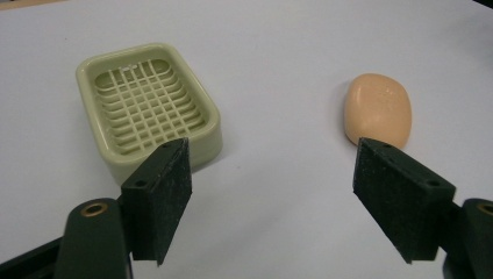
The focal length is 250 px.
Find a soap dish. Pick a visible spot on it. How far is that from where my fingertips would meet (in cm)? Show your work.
Where the fingertips would meet: at (269, 154), depth ~ 11.2 cm
Soap dish: at (148, 107), depth ~ 20.8 cm
Ahead = object depth - fingertip depth = 20.8 - 11.2 = 9.6 cm
Right of the fingertips ~ -9.1 cm
Down from the fingertips ~ -3.3 cm
Distance = sqrt(ahead**2 + right**2 + down**2) = sqrt(9.6**2 + (-9.1)**2 + (-3.3)**2) = 13.6 cm
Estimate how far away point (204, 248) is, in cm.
15.9
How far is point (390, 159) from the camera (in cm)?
8.0
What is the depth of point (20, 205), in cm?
16.5
